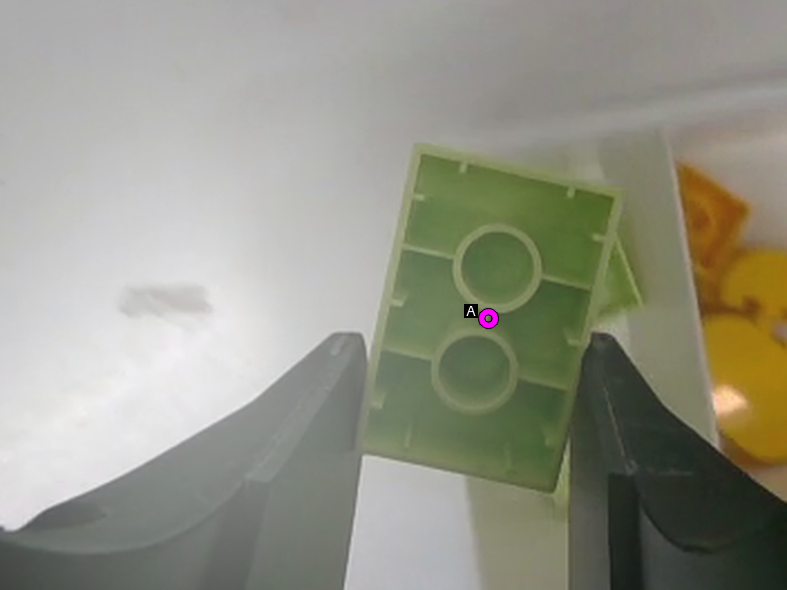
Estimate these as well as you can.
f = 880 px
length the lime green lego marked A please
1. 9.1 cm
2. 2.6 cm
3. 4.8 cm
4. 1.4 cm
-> 3
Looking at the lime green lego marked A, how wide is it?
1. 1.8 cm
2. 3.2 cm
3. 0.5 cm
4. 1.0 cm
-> 2
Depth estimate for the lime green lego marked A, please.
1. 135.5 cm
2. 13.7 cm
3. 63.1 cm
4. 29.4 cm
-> 2
